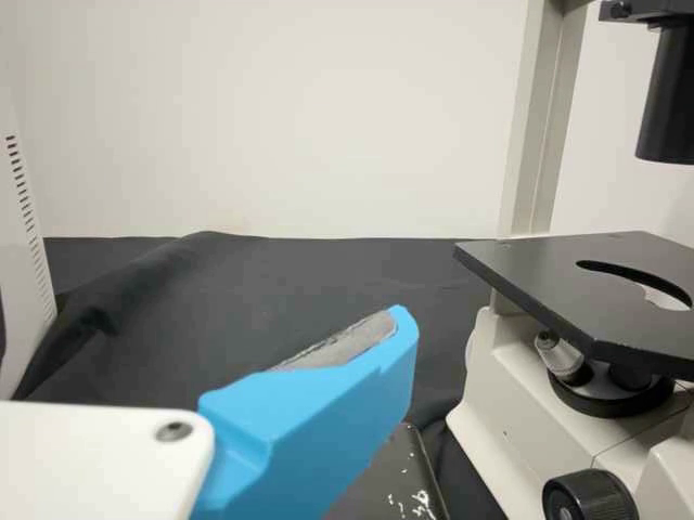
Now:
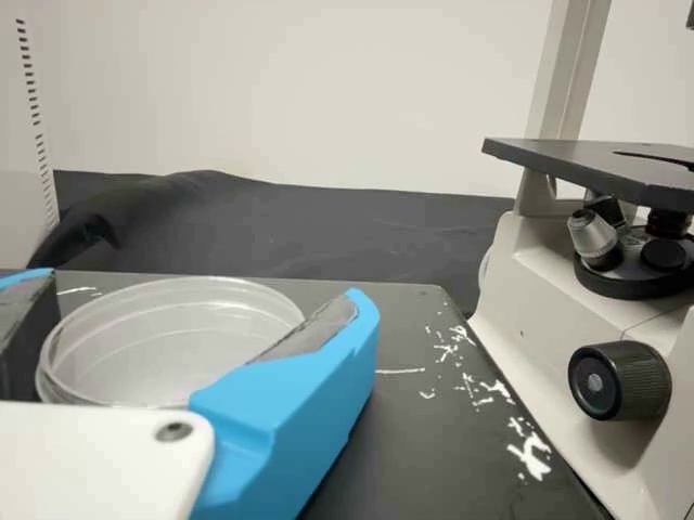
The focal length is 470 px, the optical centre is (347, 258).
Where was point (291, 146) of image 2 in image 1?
[284, 204]
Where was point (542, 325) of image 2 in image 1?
[522, 431]
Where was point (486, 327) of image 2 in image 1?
[472, 418]
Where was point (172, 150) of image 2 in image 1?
[169, 212]
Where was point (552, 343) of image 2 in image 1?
[532, 451]
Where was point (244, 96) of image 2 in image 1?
[236, 159]
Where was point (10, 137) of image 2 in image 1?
[6, 248]
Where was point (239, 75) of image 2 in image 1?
[230, 140]
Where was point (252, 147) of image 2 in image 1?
[246, 206]
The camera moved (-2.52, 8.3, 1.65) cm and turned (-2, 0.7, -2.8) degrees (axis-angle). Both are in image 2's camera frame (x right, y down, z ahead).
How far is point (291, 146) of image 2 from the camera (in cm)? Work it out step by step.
In image 1: (284, 204)
Lens distortion: small
Without the rotation = (284, 204) rotated by (2, -0.7, 2.8) degrees = (281, 184)
Shift in y = 184 - 146 = 38 px
Pixels from centre = 184 - 258 = -74 px
Depth = (focal length * move down - pixels from centre * move ahead) / shift = (470 * 8.3 - (-74) * 1.65) / 38 = (3901 - (-122.1)) / 38 = 4023.1 / 38 = 105.9 cm
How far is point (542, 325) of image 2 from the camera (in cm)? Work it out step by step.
In image 1: (522, 431)
Lens distortion: small
Without the rotation = (522, 431) rotated by (2, -0.7, 2.8) degrees = (505, 420)
Shift in y = 420 - 325 = 95 px
Pixels from centre = 420 - 258 = 162 px
Depth = (focal length * move down - pixels from centre * move ahead) / shift = (470 * 8.3 - 162 * 1.65) / 95 = (3901 - 267.3) / 95 = 3633.7 / 95 = 38.2 cm
